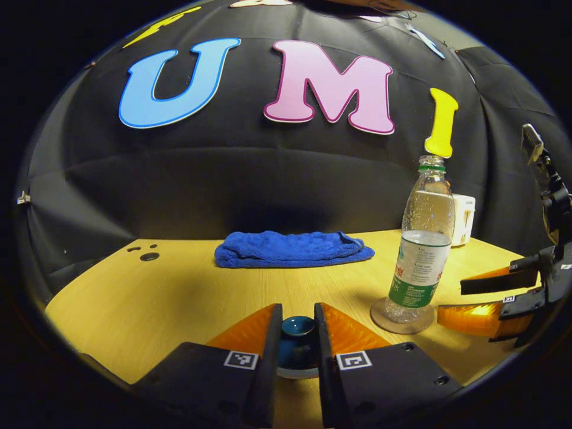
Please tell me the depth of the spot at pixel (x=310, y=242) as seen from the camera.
496 mm

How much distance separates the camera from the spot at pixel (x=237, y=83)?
343 mm

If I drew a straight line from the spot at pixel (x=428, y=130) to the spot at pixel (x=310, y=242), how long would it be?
558 mm

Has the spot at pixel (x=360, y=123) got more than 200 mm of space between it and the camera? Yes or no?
yes

